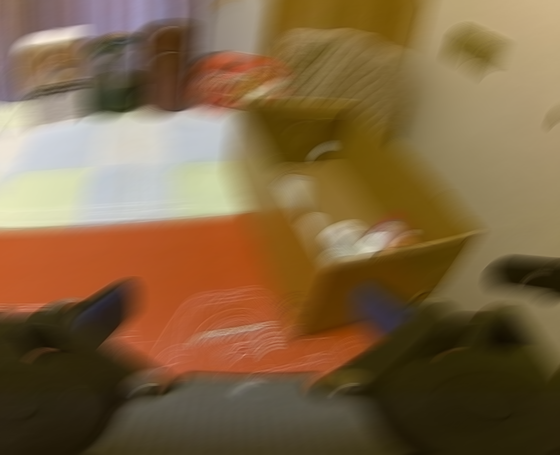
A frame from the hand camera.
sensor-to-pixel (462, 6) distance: 701 mm
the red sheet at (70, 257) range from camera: 376 mm
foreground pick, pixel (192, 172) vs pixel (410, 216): Pixel (410, 216)
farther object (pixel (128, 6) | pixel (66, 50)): Pixel (128, 6)
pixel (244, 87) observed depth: 694 mm
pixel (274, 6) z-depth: 688 mm
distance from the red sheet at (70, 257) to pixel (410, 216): 467 mm
